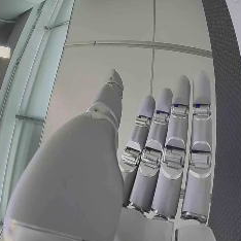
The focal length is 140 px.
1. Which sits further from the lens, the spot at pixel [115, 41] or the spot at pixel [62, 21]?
The spot at pixel [62, 21]
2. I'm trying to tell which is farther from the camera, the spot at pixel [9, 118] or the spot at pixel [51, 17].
The spot at pixel [51, 17]
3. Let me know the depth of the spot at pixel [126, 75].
1.03 metres
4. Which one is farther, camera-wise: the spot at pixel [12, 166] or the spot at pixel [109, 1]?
The spot at pixel [12, 166]
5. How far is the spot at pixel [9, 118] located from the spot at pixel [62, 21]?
1.50 metres
